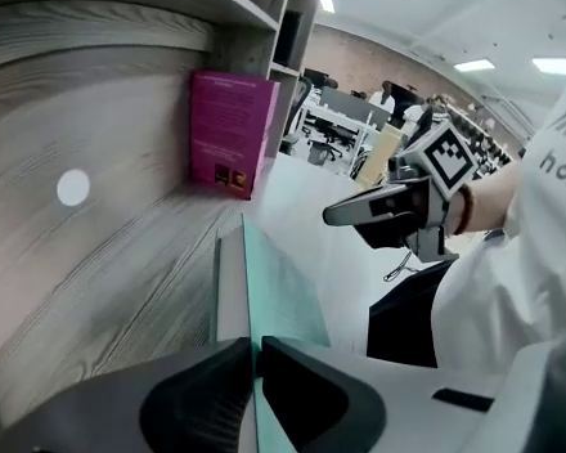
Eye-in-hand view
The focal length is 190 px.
* **measured depth of pixel x=255, y=178:** 39.9 centimetres
* **measured depth of pixel x=256, y=101:** 30.3 centimetres
* **measured depth of pixel x=391, y=373:** 5.7 centimetres
* **measured depth of pixel x=136, y=180:** 27.7 centimetres
* **measured depth of pixel x=98, y=287:** 18.8 centimetres
